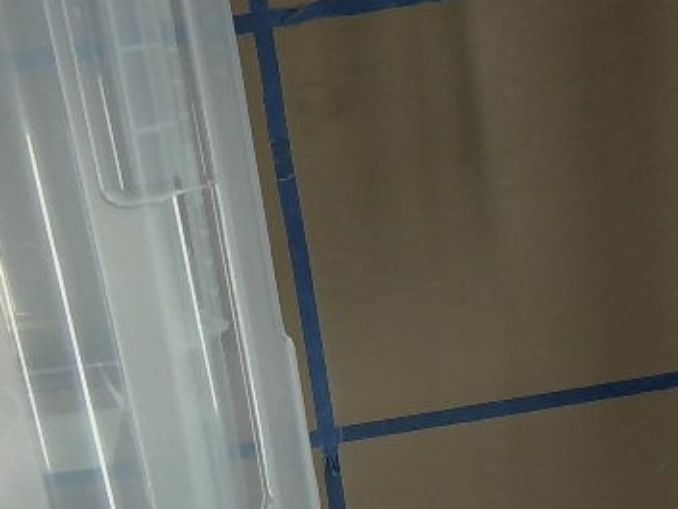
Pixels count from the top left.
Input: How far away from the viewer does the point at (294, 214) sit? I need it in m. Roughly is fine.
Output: 0.49 m
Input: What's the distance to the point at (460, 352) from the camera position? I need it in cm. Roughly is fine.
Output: 52 cm
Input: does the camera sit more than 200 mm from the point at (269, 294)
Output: yep
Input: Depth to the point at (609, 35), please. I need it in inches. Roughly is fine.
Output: 19 in
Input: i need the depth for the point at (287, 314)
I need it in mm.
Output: 504 mm
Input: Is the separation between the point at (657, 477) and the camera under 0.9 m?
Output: yep
